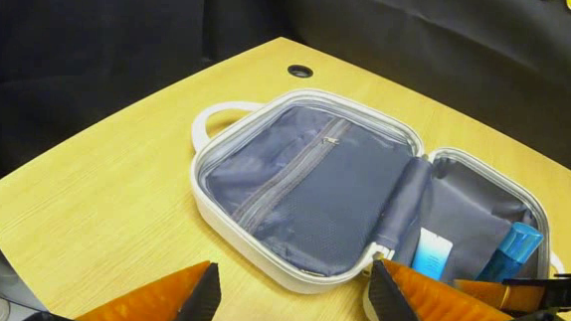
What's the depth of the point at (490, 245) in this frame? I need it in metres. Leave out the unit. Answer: 0.339
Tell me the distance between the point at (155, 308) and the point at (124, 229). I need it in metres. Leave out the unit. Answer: 0.222
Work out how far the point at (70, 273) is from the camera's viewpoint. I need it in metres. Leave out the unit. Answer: 0.237
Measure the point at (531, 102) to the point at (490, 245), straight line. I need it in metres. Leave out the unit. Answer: 0.381
